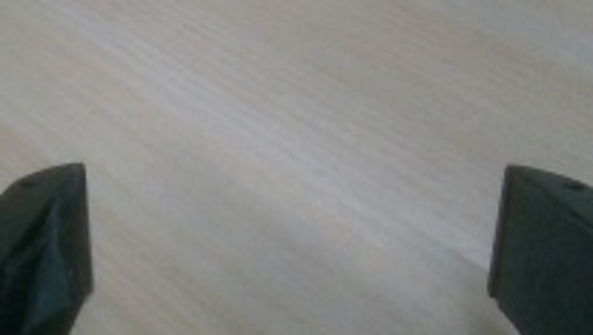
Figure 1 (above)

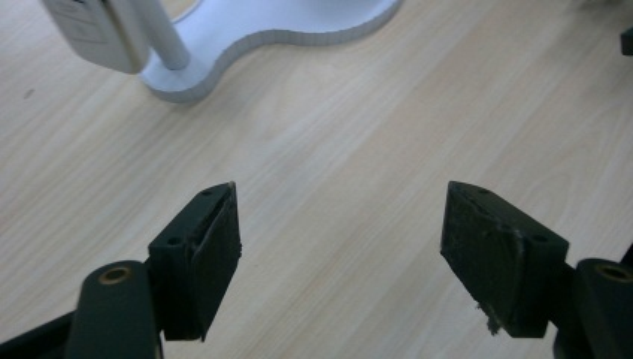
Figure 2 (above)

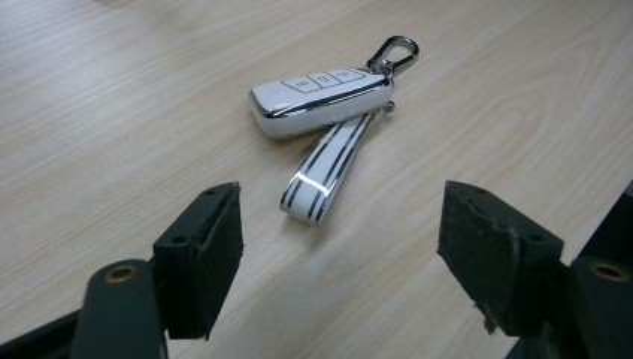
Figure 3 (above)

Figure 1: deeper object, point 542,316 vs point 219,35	Point 219,35.
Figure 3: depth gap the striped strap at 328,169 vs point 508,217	63 mm.
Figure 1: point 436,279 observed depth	127 mm.
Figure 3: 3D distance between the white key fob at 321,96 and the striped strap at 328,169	36 mm.
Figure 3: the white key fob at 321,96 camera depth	149 mm.
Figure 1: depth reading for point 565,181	90 mm.
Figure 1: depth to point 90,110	152 mm.
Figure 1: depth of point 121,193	142 mm.
